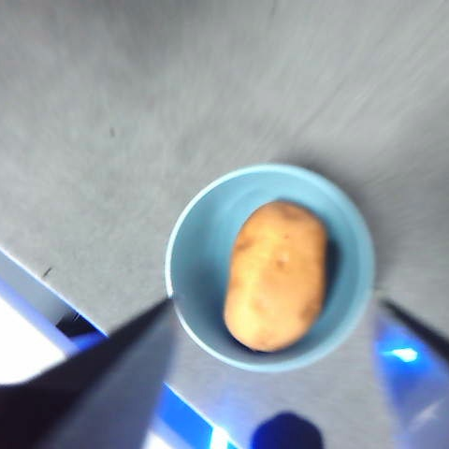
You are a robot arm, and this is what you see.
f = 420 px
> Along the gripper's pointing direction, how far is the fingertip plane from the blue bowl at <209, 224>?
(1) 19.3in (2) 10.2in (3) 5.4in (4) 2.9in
3
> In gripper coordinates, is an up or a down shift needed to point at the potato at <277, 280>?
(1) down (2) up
1
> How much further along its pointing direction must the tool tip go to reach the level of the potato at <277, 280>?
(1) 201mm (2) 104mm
2
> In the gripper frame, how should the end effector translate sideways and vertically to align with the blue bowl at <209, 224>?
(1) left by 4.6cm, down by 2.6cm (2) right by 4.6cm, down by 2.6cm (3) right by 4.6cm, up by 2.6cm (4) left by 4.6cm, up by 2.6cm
1
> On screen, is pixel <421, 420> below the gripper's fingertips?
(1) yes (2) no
1
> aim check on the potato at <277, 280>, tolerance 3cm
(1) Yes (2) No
2
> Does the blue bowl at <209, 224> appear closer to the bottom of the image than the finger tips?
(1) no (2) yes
1
